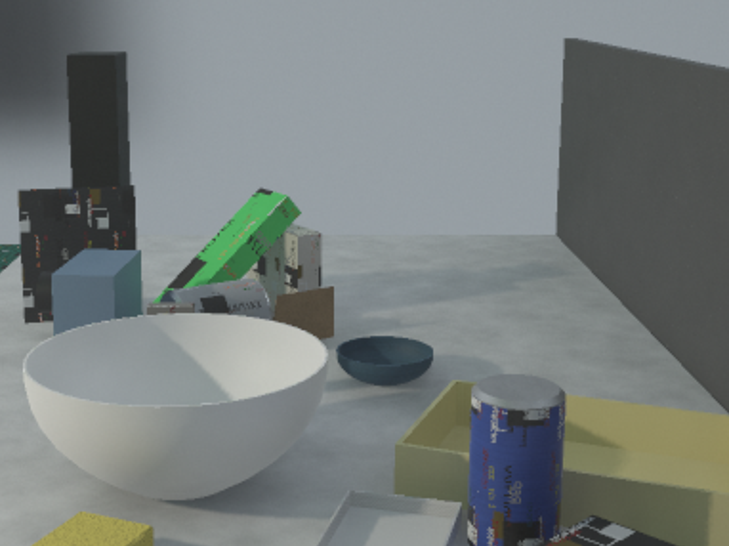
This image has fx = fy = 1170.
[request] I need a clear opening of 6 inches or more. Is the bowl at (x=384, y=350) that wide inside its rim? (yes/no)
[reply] No
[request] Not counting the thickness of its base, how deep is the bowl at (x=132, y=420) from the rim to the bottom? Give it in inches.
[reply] 4 inches
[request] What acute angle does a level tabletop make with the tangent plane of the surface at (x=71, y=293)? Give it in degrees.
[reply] 90°
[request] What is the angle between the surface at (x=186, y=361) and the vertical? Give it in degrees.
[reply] 25°
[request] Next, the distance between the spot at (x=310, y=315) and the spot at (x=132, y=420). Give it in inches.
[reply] 20 inches
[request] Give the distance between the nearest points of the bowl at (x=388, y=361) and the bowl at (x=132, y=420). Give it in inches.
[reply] 6 inches
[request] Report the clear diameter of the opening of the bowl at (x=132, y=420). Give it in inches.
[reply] 9 inches
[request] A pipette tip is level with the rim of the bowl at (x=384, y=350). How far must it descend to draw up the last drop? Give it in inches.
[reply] 1 inch
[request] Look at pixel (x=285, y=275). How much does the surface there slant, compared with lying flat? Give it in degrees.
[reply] 90°
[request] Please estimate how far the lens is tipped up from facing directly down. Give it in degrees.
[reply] 76°
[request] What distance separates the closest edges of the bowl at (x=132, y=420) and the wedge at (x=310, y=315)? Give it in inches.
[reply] 10 inches
